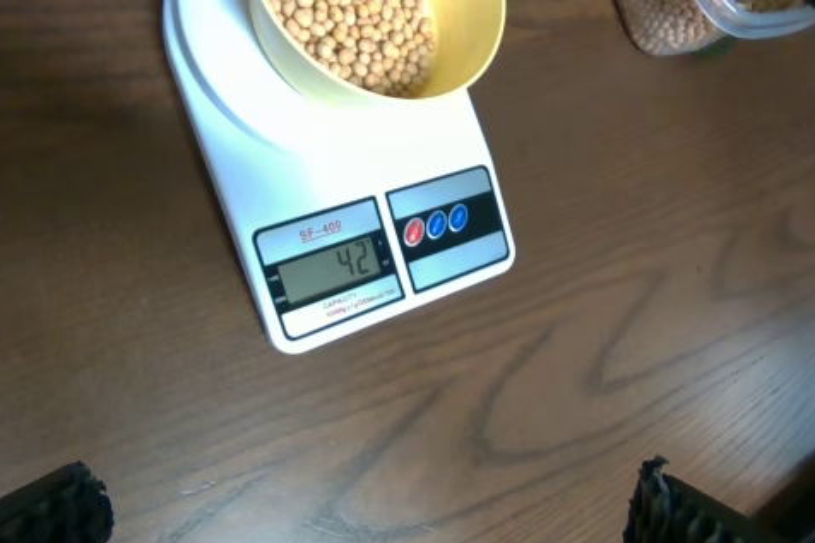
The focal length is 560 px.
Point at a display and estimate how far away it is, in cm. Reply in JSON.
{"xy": [343, 264], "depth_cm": 27.9}
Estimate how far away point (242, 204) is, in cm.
25.8
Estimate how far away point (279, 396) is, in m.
0.28
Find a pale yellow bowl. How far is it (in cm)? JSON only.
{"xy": [458, 71], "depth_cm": 25.9}
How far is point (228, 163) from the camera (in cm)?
25.8
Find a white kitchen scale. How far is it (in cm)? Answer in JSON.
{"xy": [358, 190], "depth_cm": 28.2}
